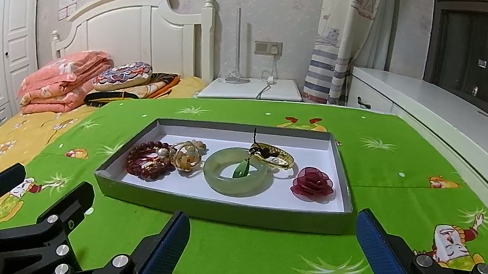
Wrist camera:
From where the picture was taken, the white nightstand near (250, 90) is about 1195mm away.
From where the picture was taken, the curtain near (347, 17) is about 784mm away.
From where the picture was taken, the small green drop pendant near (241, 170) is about 280mm away.
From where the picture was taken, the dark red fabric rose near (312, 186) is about 254mm away.
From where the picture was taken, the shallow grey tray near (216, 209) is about 211mm away.
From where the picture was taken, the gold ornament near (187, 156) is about 288mm away.
